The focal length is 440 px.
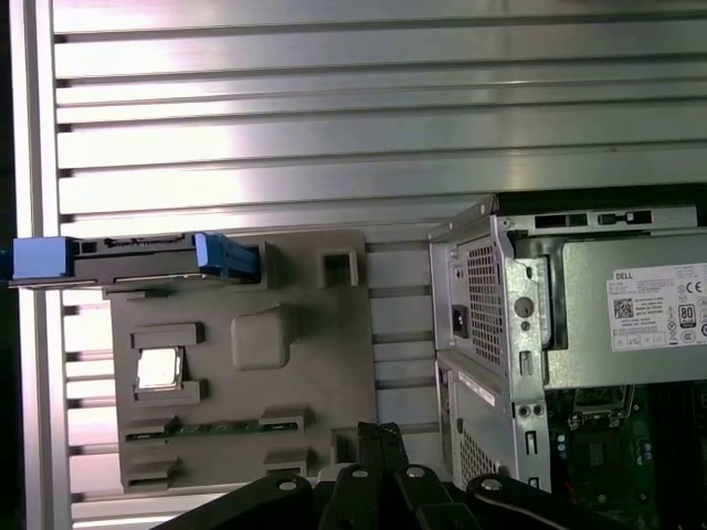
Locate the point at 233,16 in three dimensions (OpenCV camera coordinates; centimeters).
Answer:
(-10.6, -22.5, 38.3)

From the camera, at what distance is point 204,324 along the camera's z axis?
36.8 centimetres

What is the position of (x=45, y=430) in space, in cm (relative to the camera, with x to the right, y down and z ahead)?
(-26.4, 13.7, 37.0)

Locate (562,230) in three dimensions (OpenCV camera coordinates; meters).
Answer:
(0.104, -0.020, 0.216)

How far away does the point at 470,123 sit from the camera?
0.387 meters

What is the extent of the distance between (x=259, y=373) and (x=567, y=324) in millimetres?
246

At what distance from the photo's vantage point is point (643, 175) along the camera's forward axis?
15.40 inches

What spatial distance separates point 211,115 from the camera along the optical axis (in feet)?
1.251

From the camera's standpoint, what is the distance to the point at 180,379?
35.7 cm

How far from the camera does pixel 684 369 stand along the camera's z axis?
22.6cm

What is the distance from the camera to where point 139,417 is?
1.186 ft

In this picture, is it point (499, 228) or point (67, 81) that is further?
point (67, 81)

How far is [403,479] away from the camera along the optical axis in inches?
4.39

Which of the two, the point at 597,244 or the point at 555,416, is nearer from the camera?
the point at 597,244

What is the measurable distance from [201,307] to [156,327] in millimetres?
40

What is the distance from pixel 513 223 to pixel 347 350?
0.201 metres

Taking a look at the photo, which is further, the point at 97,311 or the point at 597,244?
the point at 97,311

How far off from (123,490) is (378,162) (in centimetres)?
35.7

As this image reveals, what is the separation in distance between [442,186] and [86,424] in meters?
0.370

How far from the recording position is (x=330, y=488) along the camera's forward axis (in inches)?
4.47

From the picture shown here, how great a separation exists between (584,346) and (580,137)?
0.245 metres
